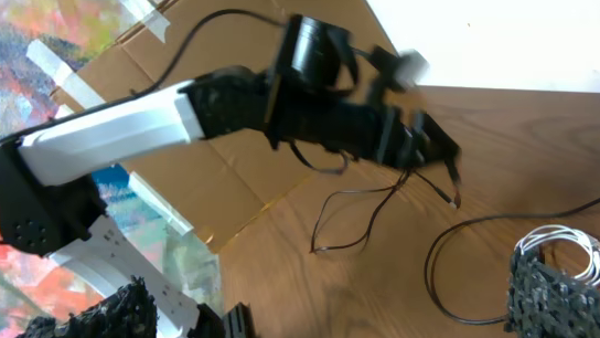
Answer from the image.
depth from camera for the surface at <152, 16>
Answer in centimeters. Approximately 89.8 centimeters.
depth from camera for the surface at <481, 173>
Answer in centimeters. Approximately 60.9 centimeters.
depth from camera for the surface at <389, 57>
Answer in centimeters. Approximately 40.1 centimeters.
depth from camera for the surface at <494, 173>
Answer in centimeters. Approximately 58.9 centimeters.
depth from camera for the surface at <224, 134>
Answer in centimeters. Approximately 35.4 centimeters.
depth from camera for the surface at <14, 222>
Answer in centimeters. Approximately 36.3 centimeters.
